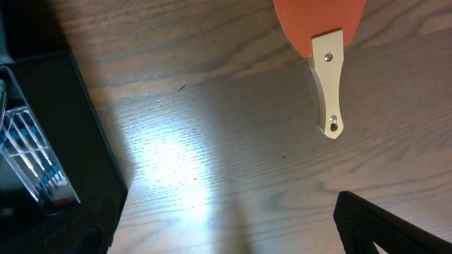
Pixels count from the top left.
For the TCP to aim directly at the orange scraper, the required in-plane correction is 10 cm right and 7 cm up.
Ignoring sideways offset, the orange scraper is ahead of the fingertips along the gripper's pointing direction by 18 cm.
